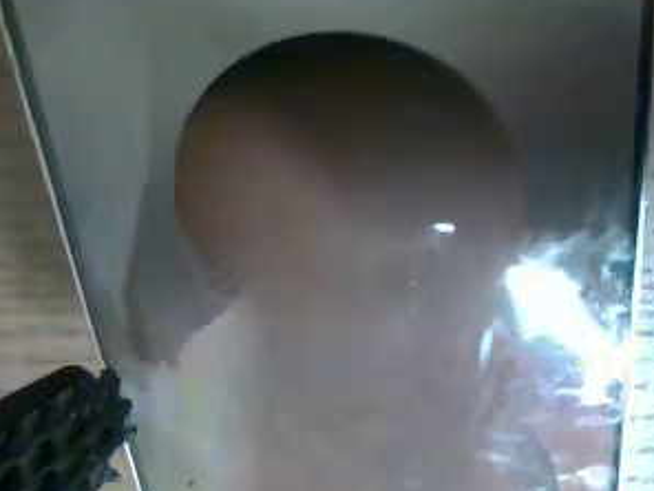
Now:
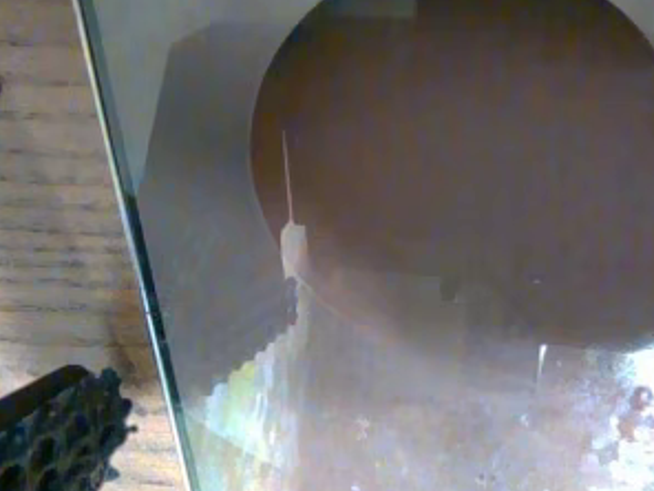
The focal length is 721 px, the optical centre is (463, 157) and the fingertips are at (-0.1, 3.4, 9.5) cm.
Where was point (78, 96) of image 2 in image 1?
[24, 154]
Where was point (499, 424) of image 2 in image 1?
[395, 403]
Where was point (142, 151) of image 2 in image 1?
[81, 195]
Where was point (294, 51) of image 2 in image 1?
[200, 119]
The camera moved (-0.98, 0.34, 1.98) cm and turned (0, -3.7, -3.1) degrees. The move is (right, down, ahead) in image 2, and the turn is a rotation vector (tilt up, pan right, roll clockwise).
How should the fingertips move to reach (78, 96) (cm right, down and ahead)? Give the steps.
Match in image 1: (24, 154)
Lens distortion: small
Without the rotation = (24, 154) rotated by (0, 3.7, 3.1) degrees = (86, 132)
Disparity in y = 132 - 96 = 36 px
Pixels from centre = 132 - 157 = -25 px
Depth = (focal length * move down - pixels from centre * move ahead) / disparity = (721 * 0.34 - (-25) * 1.98) / 36 = (245.14 - (-49.5)) / 36 = 294.64 / 36 = 8.2 cm
Right of the camera = (x - centre x) * depth / focal length = (78 - 463) * 8.2 / 721 = -4.4 cm
Down from the camera = (y - centre y) * depth / focal length = (96 - 157) * 8.2 / 721 = -0.7 cm
Offset = (right, down, depth) - fingertips = (-4.4, -0.7, 8.2) - (-0.1, 3.4, 9.5) = (-4.3, -4.1, -1.3) cm
Is that point where the fingertips would close? no
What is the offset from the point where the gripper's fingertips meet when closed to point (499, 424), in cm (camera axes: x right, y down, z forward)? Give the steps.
Match in image 1: (395, 403)
Lens distortion: small
Without the rotation = (395, 403) rotated by (0, 3.7, 3.1) degrees = (429, 399)
Disparity in x = 429 - 499 = -70 px
Pixels from centre = 429 - 463 = -34 px
Depth = (focal length * move right - pixels from centre * move ahead) / disparity = (721 * (-0.98) - (-34) * 1.98) / (-70) = (-706.58 - (-67.32)) / (-70) = -639.26 / (-70) = 9.1 cm
Right of the camera = (x - centre x) * depth / focal length = (499 - 463) * 9.1 / 721 = 0.5 cm
Down from the camera = (y - centre y) * depth / focal length = (424 - 157) * 9.1 / 721 = 3.4 cm
Offset = (right, down, depth) - fingertips = (0.5, 3.4, 9.1) - (-0.1, 3.4, 9.5) = (0.6, 0.0, -0.4) cm
Is that point where the fingertips would close? yes
